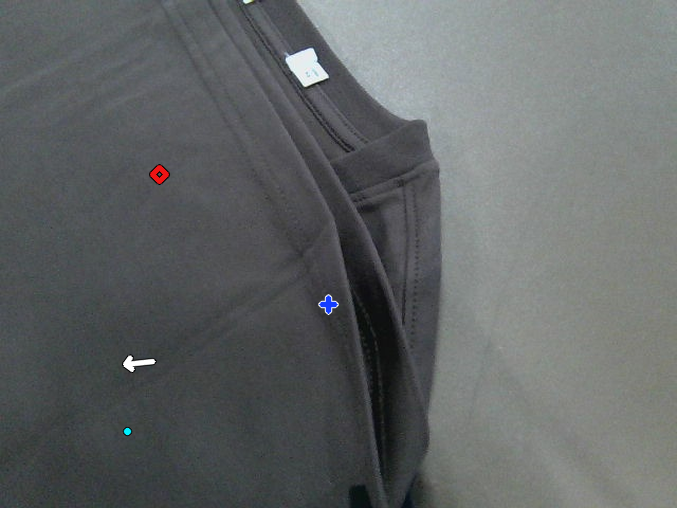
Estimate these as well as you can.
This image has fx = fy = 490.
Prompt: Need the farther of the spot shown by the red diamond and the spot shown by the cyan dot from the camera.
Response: the spot shown by the red diamond

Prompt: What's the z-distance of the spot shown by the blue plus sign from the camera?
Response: 178 mm

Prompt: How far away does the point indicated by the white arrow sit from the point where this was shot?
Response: 179 mm

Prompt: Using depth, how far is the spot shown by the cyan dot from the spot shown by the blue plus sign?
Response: 83 mm

